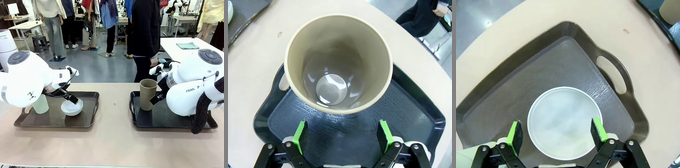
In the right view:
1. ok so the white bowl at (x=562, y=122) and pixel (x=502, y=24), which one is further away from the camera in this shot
pixel (x=502, y=24)
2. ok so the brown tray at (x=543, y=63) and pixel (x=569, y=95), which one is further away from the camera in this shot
the brown tray at (x=543, y=63)
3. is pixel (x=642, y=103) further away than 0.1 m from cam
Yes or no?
yes
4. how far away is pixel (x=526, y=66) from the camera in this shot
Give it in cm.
25.5 cm
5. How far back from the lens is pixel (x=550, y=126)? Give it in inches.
8.6 in
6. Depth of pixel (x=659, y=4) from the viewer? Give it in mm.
255 mm
